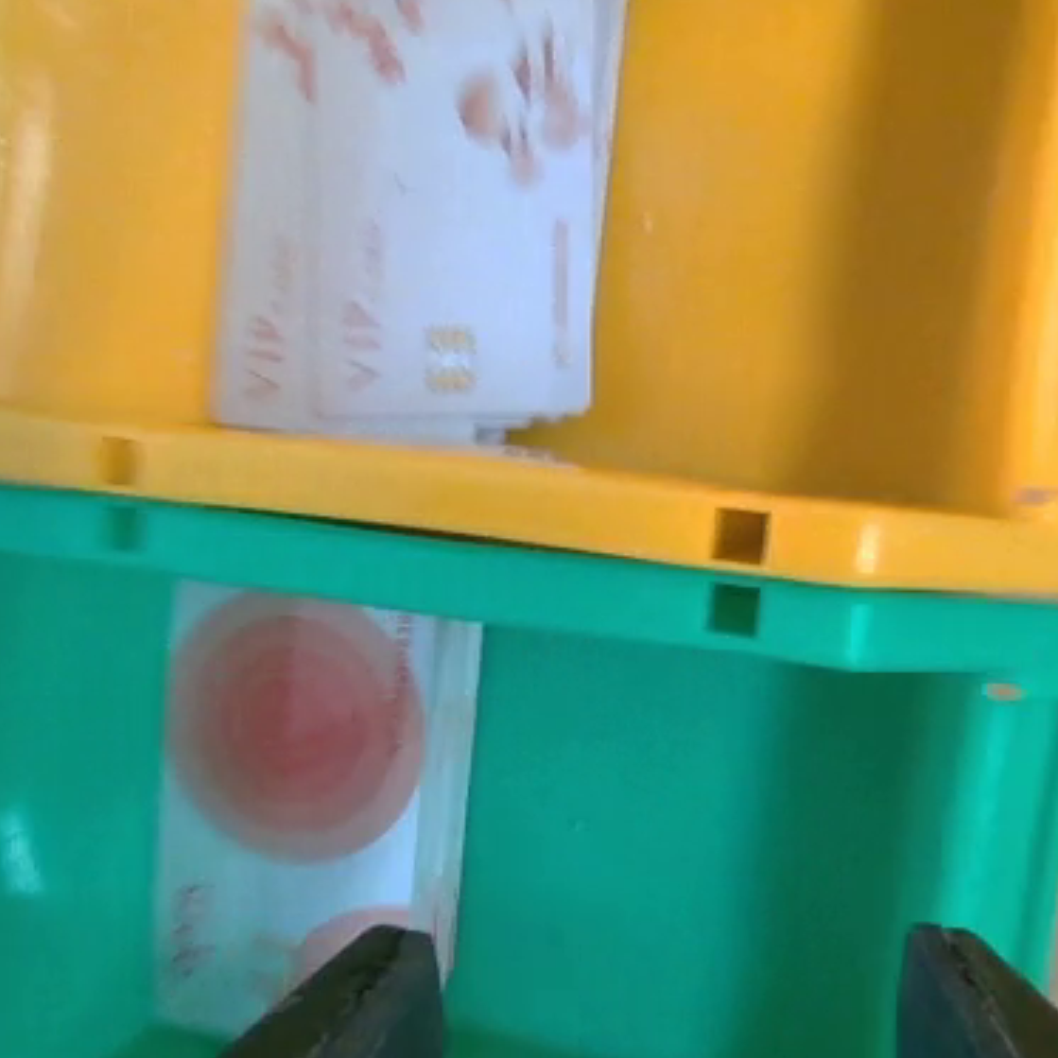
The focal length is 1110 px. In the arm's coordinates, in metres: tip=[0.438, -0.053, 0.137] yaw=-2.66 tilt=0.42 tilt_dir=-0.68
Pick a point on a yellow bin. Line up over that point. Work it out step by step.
Yellow bin: at (900, 129)
Spot straight below the gripper: (786, 728)
Offset right in the image ≈ 0.020 m
Offset up in the image ≈ 0.114 m
Image right, in the arm's axes = (cos(yaw), sin(yaw)) = (cos(-2.66), sin(-2.66)) = (-0.886, -0.463)
Image up, in the arm's axes = (-sin(yaw), cos(yaw)) = (0.463, -0.886)
Move = offset right × image right + offset up × image up = 0.020 × (-0.886, -0.463) + 0.114 × (0.463, -0.886) = (0.035, -0.110) m
Goal = tip + move = (0.438, -0.053) + (0.035, -0.110) = (0.473, -0.163) m
Distance to move = √(0.035² + (-0.110)²) = 0.115 m
Lined up before moving (within 0.02 m)? 0.115 ≥ 0.02, so no
